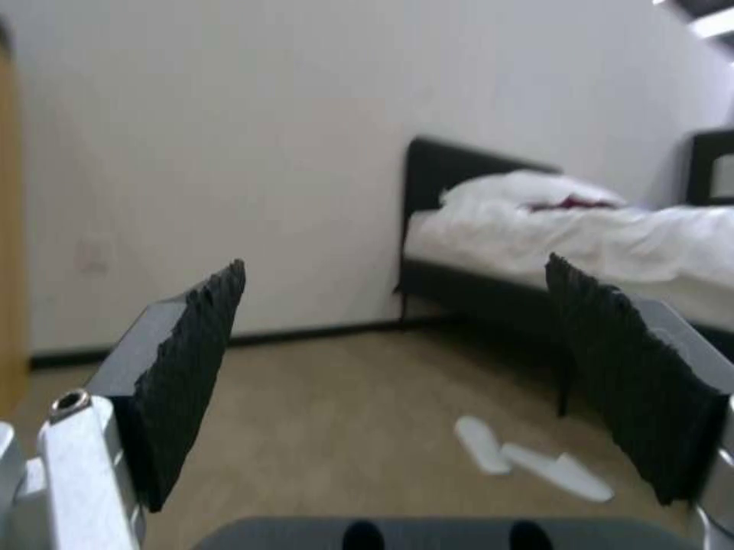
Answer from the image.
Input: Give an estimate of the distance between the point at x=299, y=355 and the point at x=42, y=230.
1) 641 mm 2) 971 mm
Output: 2)
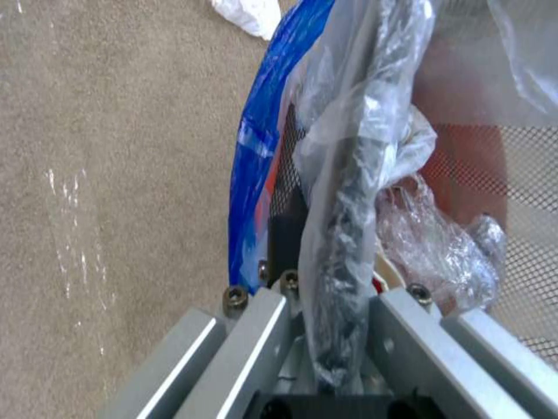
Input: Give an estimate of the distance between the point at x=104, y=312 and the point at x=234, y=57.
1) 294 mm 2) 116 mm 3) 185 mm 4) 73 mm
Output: 1)
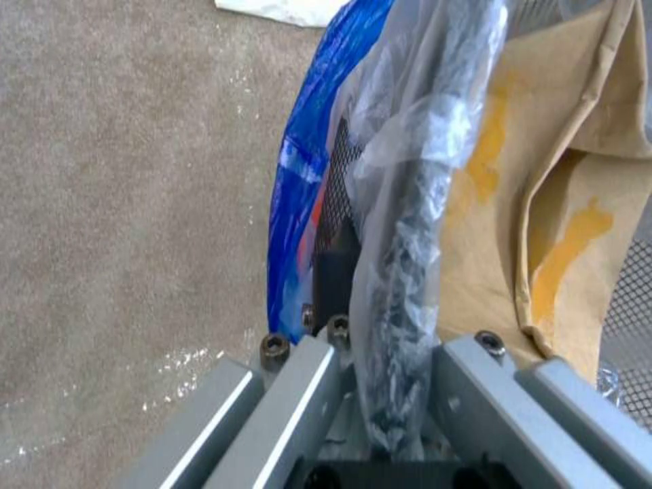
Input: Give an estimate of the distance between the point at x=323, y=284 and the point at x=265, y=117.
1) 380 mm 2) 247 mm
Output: 1)
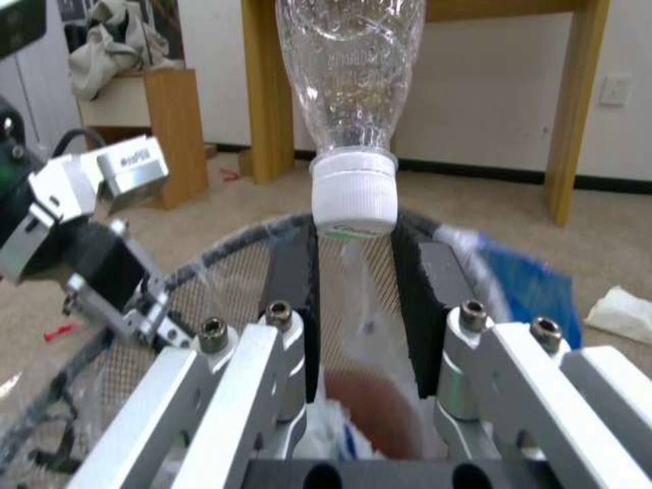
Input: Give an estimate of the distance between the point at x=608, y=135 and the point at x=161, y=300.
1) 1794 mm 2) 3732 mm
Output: 1)
